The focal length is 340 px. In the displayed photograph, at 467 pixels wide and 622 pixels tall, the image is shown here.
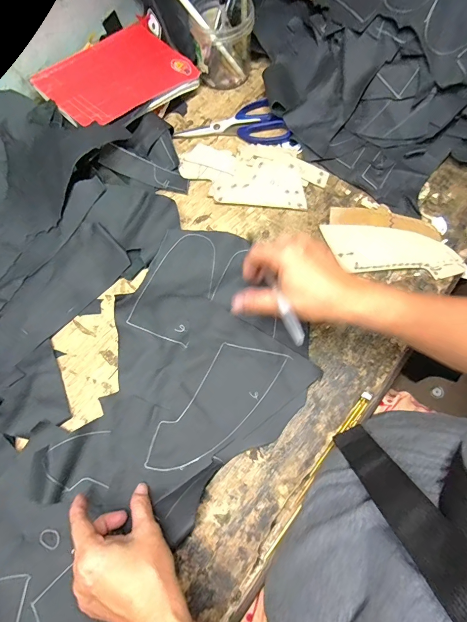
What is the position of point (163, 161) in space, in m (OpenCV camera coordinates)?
(-0.099, -0.212, 0.480)

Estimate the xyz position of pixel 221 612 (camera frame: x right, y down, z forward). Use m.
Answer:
(-0.012, 0.287, 0.321)

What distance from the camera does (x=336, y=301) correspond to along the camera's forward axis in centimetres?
30.9

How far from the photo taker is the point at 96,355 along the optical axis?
0.41 metres

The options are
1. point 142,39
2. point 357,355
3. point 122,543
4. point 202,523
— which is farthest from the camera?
point 142,39

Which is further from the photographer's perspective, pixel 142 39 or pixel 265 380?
pixel 142 39

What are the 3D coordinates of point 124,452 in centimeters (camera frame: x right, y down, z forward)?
(-11.8, 15.2, 36.4)

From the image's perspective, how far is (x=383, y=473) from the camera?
270 millimetres

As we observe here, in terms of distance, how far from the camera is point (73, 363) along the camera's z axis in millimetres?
405

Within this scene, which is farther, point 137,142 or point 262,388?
point 137,142

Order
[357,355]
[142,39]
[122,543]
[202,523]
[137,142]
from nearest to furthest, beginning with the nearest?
[122,543] → [202,523] → [357,355] → [137,142] → [142,39]

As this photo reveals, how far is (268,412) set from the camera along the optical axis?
14.70 inches

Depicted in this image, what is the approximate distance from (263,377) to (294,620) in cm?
20.6

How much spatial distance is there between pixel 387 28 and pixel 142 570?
2.196 ft

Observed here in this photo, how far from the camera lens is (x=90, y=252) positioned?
43.7 centimetres

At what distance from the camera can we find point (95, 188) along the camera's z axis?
1.408 feet

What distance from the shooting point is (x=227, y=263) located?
0.44 m

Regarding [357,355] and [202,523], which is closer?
[202,523]

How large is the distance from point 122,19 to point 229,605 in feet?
2.59

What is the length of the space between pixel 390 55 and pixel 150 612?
0.67 meters

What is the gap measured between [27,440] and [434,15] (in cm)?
70.1

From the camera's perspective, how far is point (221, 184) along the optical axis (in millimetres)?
475

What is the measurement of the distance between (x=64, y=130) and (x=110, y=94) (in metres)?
0.09
